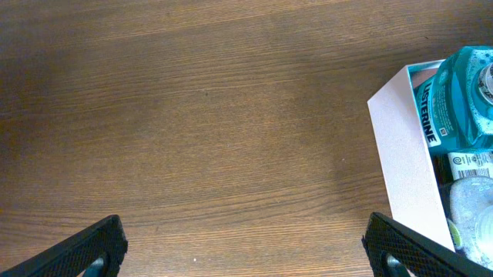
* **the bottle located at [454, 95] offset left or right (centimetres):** right: 15
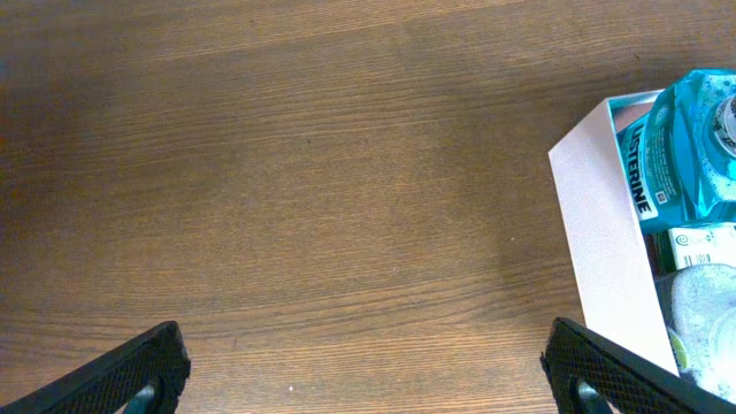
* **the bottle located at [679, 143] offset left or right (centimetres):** right: 15
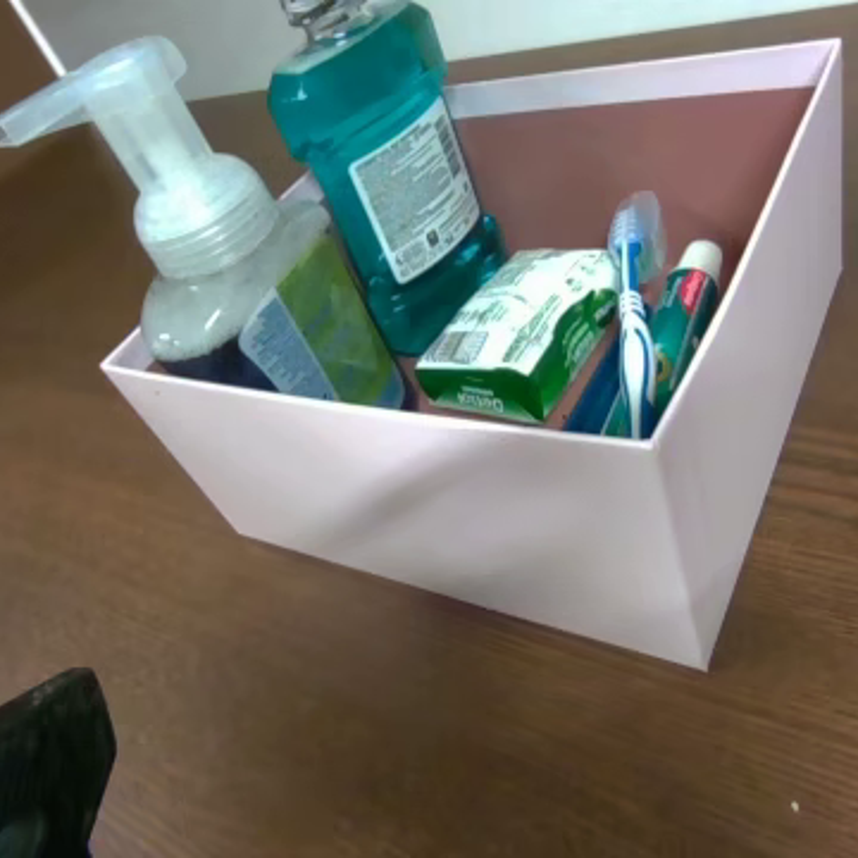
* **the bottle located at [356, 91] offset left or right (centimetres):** left: 5
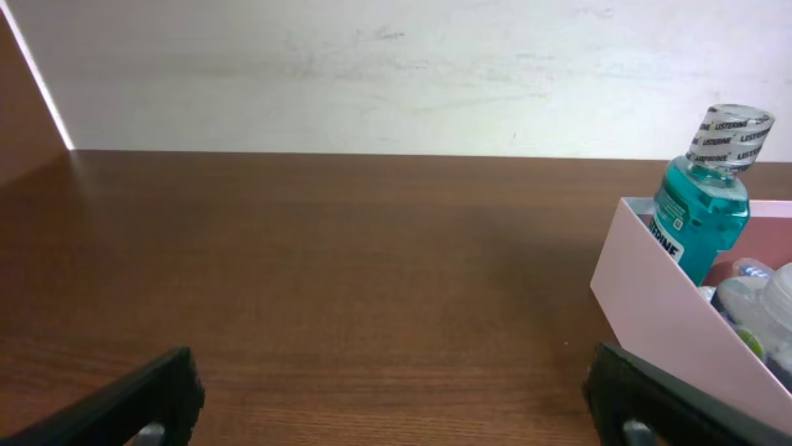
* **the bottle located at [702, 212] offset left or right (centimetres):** right: 18
